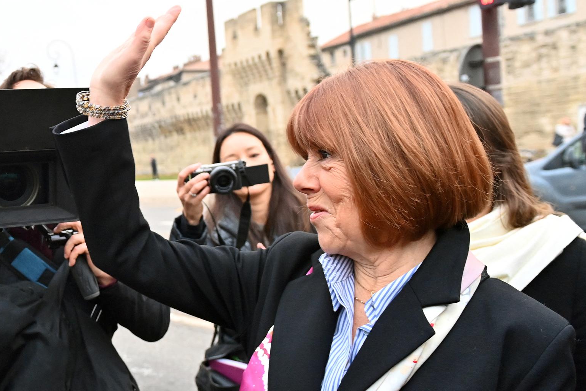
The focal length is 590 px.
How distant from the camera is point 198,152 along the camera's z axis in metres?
39.4

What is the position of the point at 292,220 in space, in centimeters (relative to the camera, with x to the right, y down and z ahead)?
(0, 12, 283)

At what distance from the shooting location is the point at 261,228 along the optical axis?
2816 mm

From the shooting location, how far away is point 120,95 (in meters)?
1.23

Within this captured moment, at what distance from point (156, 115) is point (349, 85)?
140 feet

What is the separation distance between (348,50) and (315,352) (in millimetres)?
34591

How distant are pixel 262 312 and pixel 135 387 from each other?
2.28ft

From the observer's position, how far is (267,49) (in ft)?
108

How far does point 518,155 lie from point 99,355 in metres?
1.53

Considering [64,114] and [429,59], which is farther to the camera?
[429,59]

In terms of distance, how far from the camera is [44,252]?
189 centimetres

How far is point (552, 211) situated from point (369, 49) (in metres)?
36.1

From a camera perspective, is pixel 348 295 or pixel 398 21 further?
pixel 398 21

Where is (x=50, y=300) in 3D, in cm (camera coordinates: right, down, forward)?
(-70, 30, 171)

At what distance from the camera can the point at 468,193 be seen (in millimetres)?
1367

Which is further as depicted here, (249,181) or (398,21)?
(398,21)

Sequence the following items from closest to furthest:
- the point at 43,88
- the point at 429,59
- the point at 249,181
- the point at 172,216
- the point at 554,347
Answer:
1. the point at 554,347
2. the point at 43,88
3. the point at 249,181
4. the point at 172,216
5. the point at 429,59

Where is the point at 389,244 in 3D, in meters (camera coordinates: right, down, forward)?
(0.23, 0.11, 1.39)

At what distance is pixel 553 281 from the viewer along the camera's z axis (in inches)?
69.2

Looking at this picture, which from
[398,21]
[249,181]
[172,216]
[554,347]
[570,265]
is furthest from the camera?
[398,21]

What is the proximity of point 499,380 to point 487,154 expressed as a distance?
0.90m

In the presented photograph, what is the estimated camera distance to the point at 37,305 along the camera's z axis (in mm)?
1668

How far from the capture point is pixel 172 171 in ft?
137
